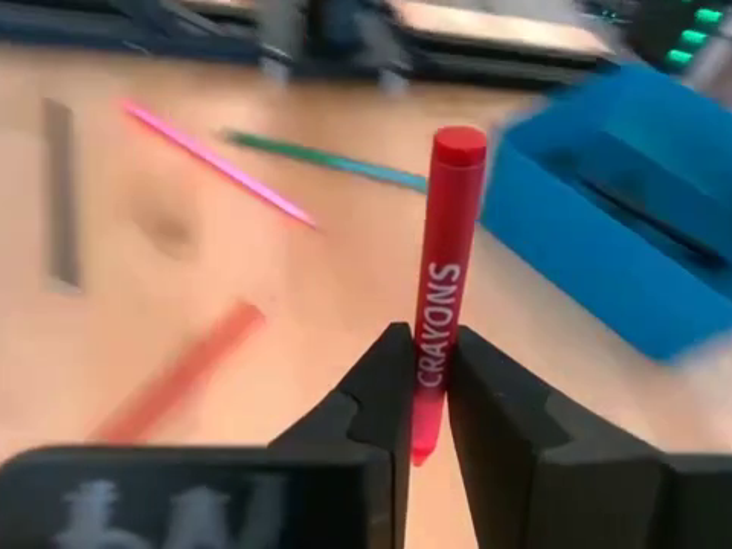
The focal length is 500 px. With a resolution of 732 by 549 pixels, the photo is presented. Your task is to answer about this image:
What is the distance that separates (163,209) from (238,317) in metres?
0.093

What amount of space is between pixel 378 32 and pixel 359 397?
46.3cm

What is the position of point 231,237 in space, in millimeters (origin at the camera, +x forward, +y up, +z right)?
(302, 23, -82)

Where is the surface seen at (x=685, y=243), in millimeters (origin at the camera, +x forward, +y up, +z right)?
(391, 25, 257)

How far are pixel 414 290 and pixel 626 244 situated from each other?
0.415 ft

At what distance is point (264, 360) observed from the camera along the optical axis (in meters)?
0.250

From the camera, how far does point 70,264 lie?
0.861 ft

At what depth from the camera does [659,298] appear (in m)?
0.283

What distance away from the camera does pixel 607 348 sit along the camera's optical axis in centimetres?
31.2

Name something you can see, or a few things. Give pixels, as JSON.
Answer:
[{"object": "red crayon", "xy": [441, 292]}]

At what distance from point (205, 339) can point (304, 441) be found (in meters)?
0.204

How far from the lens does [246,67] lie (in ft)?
1.433

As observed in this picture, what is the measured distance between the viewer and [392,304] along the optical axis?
0.296 meters

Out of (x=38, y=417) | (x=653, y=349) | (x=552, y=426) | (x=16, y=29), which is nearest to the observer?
(x=552, y=426)

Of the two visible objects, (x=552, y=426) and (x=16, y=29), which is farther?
(x=16, y=29)

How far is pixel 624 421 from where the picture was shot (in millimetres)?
276

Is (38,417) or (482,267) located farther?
(482,267)

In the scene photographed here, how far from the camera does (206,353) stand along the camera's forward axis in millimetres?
246
